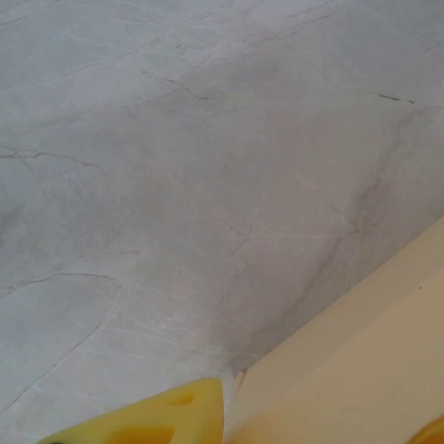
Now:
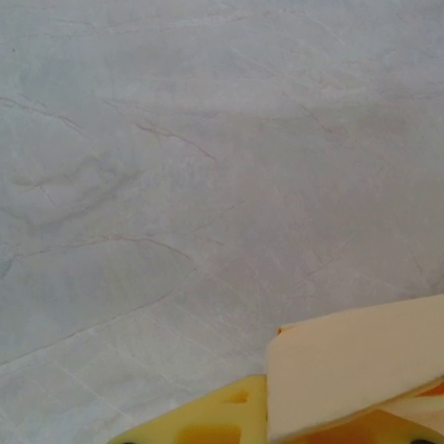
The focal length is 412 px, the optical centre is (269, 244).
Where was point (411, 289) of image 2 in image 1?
[334, 233]
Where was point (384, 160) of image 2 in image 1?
[270, 112]
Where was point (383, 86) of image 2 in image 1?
[245, 32]
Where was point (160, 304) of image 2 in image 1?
[97, 334]
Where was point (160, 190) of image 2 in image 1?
[50, 218]
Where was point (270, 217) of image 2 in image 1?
[176, 208]
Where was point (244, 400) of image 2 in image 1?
on the gripper
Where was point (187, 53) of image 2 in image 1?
[19, 55]
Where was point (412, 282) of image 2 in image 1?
[333, 225]
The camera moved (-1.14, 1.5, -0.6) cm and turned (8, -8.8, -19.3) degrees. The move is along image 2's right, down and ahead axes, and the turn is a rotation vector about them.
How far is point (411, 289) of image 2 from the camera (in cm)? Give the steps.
Match in image 1: (334, 233)
Lens distortion: small
With the camera's turn undone = (334, 233) rotated by (-8, 8.8, 19.3) degrees = (391, 325)
Disparity in y = 325 − 289 = 36 px
Pixels from centre = 325 − 244 = 81 px
Depth = (focal length × move down − pixels from centre × move ahead) / disparity = (412 × 1.5 − 81 × (-0.6)) / 36 = (618 − (-48.6)) / 36 = 666.6 / 36 = 18.5 cm
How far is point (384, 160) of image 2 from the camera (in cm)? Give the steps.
Match in image 1: (270, 112)
Lens distortion: small
With the camera's turn undone = (270, 112) rotated by (-8, 8.8, 19.3) degrees = (365, 188)
Disparity in y = 188 − 160 = 28 px
Pixels from centre = 188 − 244 = -56 px
Depth = (focal length × move down − pixels from centre × move ahead) / disparity = (412 × 1.5 − (-56) × (-0.6)) / 28 = (618 − 33.6) / 28 = 584.4 / 28 = 20.9 cm
